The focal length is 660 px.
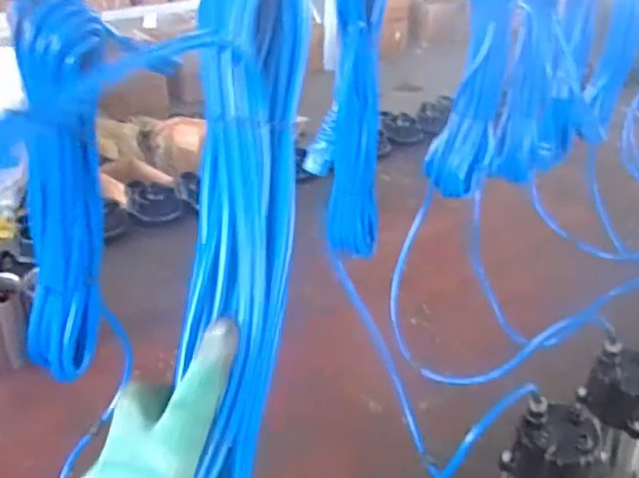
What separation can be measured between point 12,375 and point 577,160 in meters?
1.053

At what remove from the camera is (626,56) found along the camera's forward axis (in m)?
1.011

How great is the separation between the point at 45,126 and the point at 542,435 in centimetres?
56.0

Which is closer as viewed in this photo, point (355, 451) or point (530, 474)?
point (530, 474)

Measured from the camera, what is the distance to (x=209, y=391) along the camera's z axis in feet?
1.117

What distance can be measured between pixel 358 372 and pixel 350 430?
0.127 metres

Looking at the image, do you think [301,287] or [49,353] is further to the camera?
[301,287]

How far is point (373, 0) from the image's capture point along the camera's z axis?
0.667m

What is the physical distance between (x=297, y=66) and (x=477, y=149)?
1.937 ft

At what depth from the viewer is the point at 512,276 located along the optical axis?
129.0cm

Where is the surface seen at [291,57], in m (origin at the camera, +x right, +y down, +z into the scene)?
(-0.015, -0.098, 0.357)

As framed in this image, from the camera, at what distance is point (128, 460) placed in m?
0.334

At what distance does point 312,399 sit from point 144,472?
69.6cm

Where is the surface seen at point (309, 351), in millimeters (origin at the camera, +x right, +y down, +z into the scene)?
(-16, 185, 1095)

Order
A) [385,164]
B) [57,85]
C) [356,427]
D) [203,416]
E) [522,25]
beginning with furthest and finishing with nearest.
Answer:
1. [385,164]
2. [356,427]
3. [522,25]
4. [57,85]
5. [203,416]

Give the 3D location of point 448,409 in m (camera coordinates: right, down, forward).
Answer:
(0.200, 0.264, 1.017)

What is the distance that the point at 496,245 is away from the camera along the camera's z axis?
1328 mm

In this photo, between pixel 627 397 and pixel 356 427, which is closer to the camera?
pixel 627 397

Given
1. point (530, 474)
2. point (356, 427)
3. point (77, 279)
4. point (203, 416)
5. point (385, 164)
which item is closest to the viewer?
point (203, 416)

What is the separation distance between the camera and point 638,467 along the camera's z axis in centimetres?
82.8

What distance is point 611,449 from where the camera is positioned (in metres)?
0.815

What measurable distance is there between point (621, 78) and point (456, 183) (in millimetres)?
360

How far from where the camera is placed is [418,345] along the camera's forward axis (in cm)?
115.0
